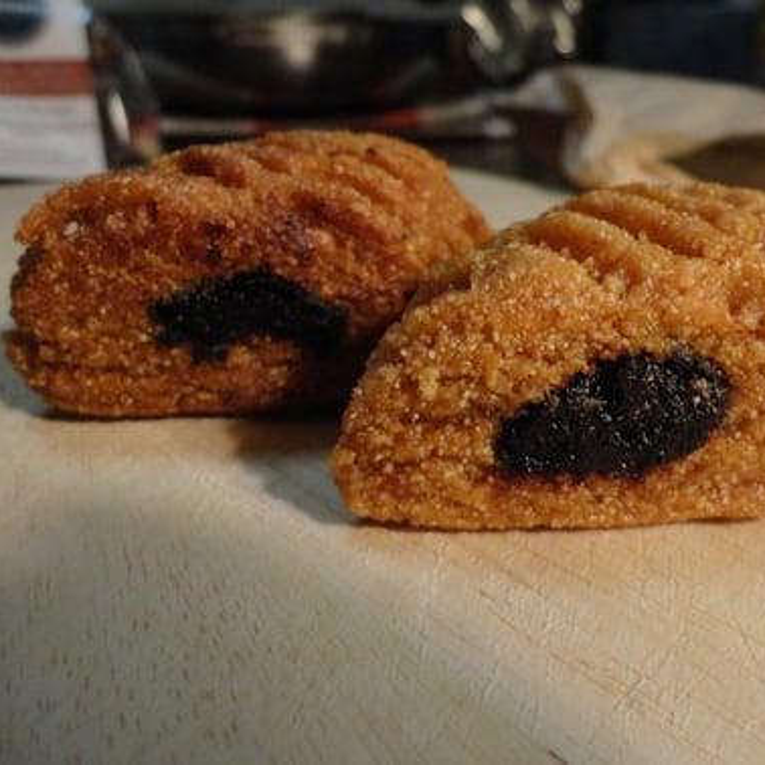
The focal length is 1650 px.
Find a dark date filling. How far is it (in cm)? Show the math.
Location: (618, 417)
Edges: (496, 454), (729, 385)
Size in pixels = √((729 - 496)² + (454 - 385)²) = 243 px
Real size ≈ 2.5 cm
Depth = focal length × real size / size in pixels = 1650 × 2.5 / 243 = 17.0 cm
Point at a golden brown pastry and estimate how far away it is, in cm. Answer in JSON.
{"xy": [636, 371], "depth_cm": 16.8}
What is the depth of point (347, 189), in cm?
18.9
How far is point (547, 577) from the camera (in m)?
0.164
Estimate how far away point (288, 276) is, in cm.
18.8
